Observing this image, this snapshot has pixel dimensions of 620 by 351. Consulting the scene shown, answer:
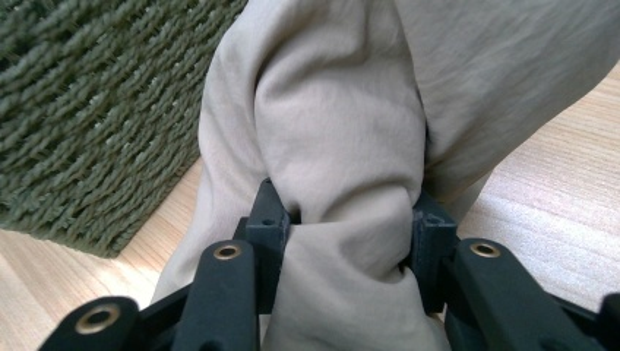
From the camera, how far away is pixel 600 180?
0.141 m

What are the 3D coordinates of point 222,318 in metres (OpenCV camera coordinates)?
(-0.014, 0.024, 0.052)

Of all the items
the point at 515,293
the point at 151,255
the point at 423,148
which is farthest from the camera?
the point at 151,255

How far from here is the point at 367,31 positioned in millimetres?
73

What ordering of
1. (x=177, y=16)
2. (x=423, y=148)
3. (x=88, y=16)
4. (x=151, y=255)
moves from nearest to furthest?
1. (x=423, y=148)
2. (x=88, y=16)
3. (x=177, y=16)
4. (x=151, y=255)

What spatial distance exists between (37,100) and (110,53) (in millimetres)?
34

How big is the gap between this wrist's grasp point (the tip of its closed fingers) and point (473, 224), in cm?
7.6

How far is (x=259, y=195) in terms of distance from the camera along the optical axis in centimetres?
8.8

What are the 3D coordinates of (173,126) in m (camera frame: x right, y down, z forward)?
(-0.077, -0.028, 0.180)

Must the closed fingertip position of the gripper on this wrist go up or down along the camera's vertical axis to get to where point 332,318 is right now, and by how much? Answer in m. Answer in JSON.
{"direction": "down", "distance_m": 0.025}

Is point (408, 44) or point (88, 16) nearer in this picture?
point (408, 44)

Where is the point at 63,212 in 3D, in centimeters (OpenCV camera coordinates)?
(-11.7, 1.8, 15.0)

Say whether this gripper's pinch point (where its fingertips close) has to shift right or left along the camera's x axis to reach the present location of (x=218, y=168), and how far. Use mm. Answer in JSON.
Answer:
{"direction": "left", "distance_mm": 38}

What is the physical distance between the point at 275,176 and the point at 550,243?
0.126 m

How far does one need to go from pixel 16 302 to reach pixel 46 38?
0.161m

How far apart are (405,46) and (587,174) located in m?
0.128

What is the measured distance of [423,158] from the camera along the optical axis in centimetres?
8.3

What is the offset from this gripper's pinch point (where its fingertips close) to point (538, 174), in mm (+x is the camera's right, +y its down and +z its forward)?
(100, -7, 37)

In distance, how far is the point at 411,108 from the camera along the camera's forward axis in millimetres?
79

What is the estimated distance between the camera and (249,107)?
8.4cm

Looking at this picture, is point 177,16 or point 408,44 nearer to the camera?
point 408,44

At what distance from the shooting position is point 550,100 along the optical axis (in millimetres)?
74

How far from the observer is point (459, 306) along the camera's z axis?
0.069 metres

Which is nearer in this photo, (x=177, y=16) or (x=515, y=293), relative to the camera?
(x=515, y=293)

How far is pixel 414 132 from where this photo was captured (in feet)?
0.258

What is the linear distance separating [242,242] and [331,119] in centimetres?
3.5

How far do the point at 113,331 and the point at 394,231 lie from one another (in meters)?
0.058
